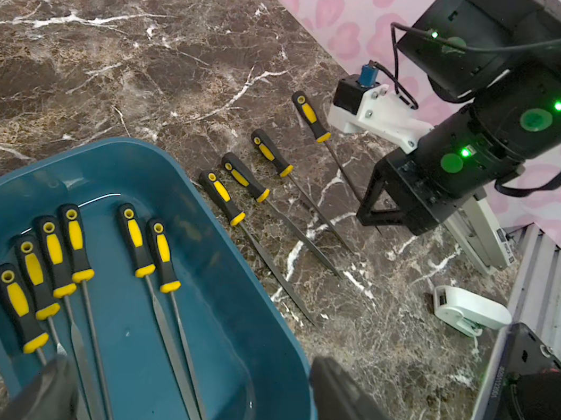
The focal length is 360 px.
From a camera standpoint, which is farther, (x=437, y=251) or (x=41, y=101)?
(x=437, y=251)

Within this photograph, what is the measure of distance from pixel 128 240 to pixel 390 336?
11.24 inches

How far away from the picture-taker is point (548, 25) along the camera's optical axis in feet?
0.818

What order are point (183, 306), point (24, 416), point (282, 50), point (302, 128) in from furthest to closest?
point (282, 50)
point (302, 128)
point (183, 306)
point (24, 416)

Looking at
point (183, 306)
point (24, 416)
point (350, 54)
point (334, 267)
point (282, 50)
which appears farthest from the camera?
point (350, 54)

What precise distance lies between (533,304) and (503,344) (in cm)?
10.9

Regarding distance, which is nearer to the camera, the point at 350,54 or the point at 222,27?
the point at 222,27

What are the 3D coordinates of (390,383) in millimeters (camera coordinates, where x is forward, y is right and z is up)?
(394, 97, -153)

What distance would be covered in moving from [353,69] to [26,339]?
2.240ft

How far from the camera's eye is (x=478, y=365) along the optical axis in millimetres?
472

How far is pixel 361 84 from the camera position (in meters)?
0.372

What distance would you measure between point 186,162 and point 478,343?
384mm

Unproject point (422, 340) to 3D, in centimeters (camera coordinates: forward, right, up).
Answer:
(44.3, 14.2, -12.7)

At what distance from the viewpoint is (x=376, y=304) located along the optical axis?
42.9cm

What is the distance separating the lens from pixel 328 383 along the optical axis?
0.091 meters

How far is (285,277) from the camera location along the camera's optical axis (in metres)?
0.378

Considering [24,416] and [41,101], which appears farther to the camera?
[41,101]

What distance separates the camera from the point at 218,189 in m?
0.361

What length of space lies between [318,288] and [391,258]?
12.3 centimetres

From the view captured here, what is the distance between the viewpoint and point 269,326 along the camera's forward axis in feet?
0.908

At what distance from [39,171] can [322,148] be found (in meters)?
0.363

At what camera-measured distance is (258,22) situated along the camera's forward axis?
1.875 feet

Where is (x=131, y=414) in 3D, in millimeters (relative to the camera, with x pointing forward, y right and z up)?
(248, -106, -135)
